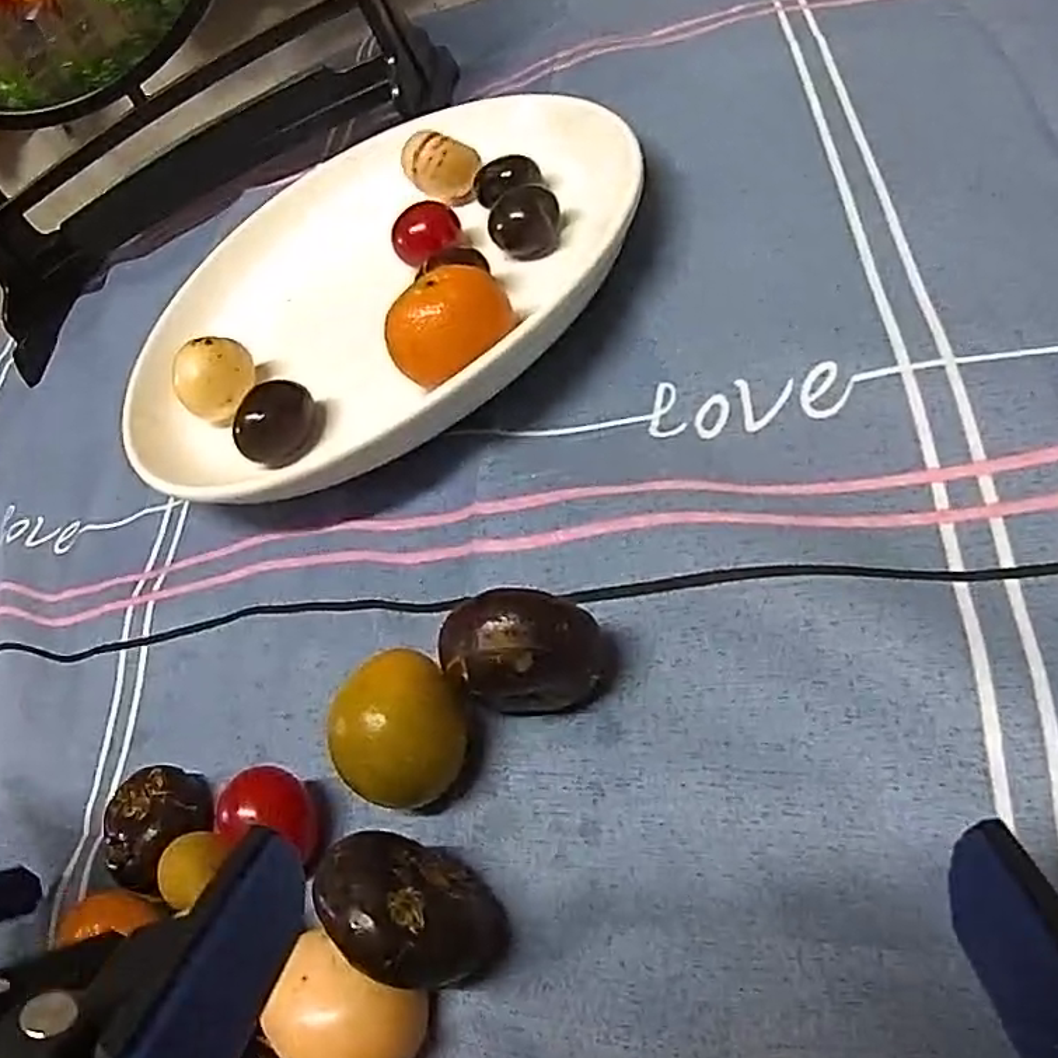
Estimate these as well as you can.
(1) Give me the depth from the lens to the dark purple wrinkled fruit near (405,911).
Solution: 17.9 cm
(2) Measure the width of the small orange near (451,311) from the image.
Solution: 4.5 cm
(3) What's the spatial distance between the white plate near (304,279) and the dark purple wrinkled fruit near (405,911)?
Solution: 33.8 cm
